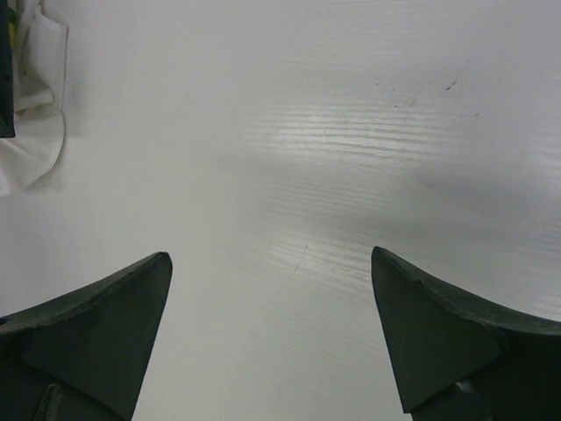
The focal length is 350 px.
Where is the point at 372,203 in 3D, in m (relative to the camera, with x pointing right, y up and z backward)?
(0.052, 0.005, -0.200)

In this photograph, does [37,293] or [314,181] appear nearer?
[314,181]

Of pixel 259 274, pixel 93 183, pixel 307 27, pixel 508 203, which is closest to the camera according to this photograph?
pixel 508 203

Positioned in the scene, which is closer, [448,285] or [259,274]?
[448,285]

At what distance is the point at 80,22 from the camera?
31.9 cm

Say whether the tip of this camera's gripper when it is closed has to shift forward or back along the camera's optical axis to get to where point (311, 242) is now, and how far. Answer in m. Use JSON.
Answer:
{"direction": "forward", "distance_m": 0.077}

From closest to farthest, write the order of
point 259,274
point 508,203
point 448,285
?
point 448,285
point 508,203
point 259,274

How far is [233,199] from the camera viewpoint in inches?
10.04

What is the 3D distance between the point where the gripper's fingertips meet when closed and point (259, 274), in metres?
0.11

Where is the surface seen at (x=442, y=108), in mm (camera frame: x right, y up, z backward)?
(80, 53, -173)

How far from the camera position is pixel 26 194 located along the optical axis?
0.44 metres

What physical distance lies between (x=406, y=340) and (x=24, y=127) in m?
0.40

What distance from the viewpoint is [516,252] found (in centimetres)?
16.6

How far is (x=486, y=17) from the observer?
0.16 meters

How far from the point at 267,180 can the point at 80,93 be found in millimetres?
236

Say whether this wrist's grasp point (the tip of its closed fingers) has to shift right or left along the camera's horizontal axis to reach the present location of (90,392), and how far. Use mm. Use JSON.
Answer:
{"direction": "left", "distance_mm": 44}

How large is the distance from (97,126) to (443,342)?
34.9 cm

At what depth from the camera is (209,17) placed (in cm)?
24.0

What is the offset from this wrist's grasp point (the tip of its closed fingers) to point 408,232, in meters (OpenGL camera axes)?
(0.076, 0.008, -0.043)

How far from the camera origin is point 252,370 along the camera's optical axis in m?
0.28

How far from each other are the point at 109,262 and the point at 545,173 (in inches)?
14.61

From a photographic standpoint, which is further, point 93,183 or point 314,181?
point 93,183

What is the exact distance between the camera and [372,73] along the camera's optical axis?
7.41 inches

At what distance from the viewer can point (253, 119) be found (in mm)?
234

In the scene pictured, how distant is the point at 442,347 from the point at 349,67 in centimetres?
15.9

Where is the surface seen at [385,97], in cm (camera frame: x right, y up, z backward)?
(5.6, 6.2, -18.7)

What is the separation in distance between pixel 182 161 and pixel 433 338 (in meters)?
0.23
